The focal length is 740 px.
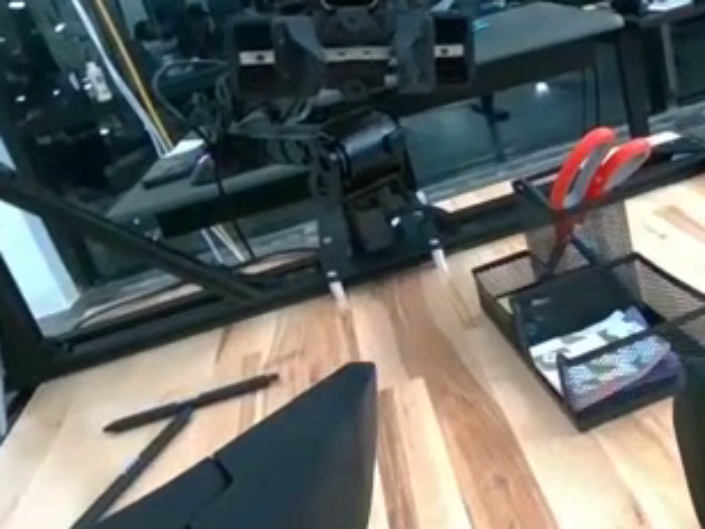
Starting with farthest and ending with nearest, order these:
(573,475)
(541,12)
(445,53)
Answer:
1. (541,12)
2. (445,53)
3. (573,475)

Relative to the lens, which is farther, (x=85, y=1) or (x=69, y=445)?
(x=85, y=1)

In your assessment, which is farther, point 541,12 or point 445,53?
point 541,12

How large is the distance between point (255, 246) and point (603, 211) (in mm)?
539

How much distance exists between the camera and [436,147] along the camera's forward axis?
379.6cm

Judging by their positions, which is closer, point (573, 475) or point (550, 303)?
point (573, 475)

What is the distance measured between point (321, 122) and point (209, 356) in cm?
24.4

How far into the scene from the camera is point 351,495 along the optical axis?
0.289ft

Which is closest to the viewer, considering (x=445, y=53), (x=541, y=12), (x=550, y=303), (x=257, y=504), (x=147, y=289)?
(x=257, y=504)

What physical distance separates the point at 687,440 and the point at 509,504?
0.332 m

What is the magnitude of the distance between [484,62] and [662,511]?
78.0cm

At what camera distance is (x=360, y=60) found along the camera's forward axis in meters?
0.578

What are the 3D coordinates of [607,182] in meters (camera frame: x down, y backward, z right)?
(-0.059, -0.510, 0.183)

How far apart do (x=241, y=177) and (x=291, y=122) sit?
13.10 inches

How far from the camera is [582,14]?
1.127m

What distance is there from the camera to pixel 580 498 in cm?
38.8

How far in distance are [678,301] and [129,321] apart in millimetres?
560

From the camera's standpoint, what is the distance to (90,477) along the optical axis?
1.900 feet

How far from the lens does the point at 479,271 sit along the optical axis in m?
0.615

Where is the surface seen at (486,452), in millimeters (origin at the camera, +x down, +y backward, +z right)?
(116, -452, 84)

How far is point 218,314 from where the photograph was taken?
0.769 meters

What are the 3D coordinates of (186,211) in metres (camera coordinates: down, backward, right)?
(-0.073, -1.075, -0.224)

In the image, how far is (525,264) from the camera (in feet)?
2.014
